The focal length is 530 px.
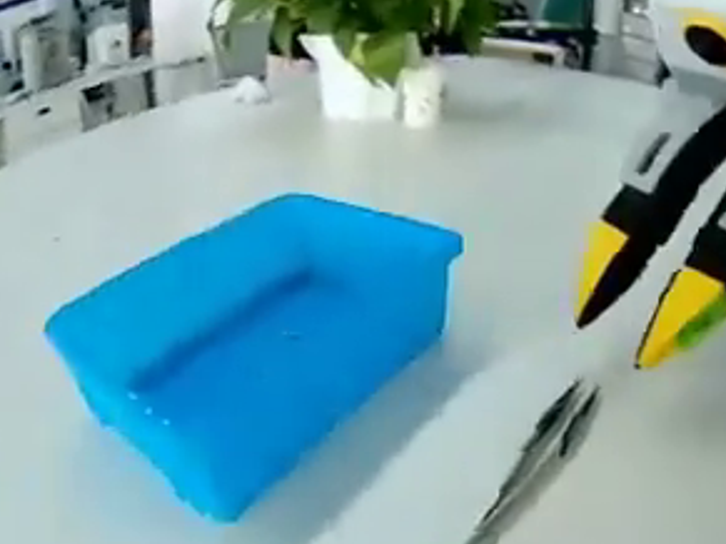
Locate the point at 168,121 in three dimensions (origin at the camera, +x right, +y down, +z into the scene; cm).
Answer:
(-35.9, -28.2, 89.1)

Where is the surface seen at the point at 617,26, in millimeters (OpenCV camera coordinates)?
(2507, -2778, 4754)

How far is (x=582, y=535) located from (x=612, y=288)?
11.2cm

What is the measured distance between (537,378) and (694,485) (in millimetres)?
90

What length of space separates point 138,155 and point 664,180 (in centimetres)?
65.6

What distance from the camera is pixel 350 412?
8.58 inches

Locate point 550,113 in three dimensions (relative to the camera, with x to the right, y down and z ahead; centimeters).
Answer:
(30.7, -28.5, 84.4)

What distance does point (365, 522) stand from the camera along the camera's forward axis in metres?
0.170

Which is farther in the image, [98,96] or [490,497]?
[98,96]

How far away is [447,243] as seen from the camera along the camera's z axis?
246 millimetres

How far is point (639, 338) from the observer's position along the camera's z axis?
26.0 centimetres

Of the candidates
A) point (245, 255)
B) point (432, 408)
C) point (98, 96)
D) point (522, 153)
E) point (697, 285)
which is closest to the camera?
point (697, 285)

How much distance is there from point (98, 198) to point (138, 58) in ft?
10.884

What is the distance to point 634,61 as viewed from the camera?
4856 mm

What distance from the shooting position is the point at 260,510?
0.177m

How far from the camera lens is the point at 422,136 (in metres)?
0.654

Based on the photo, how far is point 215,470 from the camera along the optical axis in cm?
15.8

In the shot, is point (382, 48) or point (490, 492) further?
point (382, 48)

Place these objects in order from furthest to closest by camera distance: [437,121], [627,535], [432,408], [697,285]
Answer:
[437,121] > [432,408] > [697,285] > [627,535]

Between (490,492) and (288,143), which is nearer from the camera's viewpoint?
(490,492)

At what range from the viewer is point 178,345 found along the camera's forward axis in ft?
0.866

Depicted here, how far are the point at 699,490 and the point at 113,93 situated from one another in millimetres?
4256

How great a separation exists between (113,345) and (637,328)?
27.9 cm
